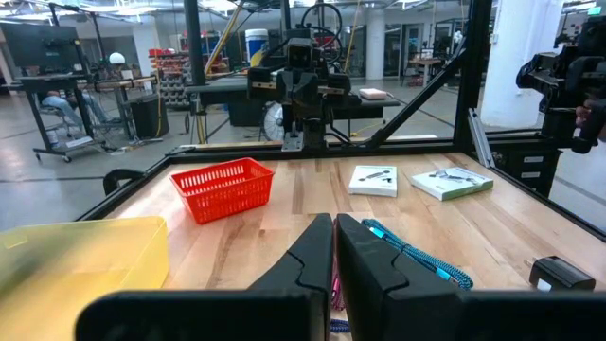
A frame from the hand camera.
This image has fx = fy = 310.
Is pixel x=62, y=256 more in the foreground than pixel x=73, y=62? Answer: yes
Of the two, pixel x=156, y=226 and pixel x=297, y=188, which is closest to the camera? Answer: pixel x=156, y=226
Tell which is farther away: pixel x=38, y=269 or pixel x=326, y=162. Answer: pixel x=326, y=162
